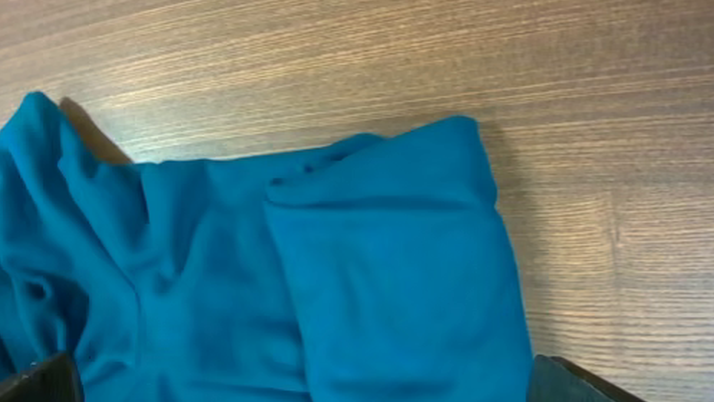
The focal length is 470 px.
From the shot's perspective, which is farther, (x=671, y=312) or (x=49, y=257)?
(x=49, y=257)

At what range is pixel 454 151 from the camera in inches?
10.52

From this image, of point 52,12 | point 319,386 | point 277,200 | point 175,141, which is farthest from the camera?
point 52,12

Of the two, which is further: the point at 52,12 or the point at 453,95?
the point at 52,12

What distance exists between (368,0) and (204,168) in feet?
0.549

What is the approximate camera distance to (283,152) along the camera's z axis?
325 mm

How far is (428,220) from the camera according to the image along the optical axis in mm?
262

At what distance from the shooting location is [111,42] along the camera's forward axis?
374mm

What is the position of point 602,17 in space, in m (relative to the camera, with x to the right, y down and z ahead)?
(0.150, -0.113, 0.301)

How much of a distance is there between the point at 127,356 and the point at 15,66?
28.8cm

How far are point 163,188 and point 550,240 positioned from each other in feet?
0.845

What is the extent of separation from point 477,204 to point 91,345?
0.274 m

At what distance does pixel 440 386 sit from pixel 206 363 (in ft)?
0.489

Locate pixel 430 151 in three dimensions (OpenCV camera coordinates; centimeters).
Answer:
(4.1, -2.8, 27.0)

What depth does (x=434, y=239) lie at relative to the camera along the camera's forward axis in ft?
0.855

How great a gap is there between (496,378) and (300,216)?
0.137 meters

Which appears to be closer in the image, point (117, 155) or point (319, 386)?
point (319, 386)

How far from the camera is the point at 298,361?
285mm

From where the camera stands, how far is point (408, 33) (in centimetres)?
32.4

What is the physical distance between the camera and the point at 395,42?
1.065 feet

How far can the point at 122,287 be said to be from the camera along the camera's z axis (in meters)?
0.314

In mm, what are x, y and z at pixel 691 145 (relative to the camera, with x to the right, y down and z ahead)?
(189, -31, 281)

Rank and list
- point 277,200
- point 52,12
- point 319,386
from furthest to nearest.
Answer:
point 52,12 > point 277,200 > point 319,386
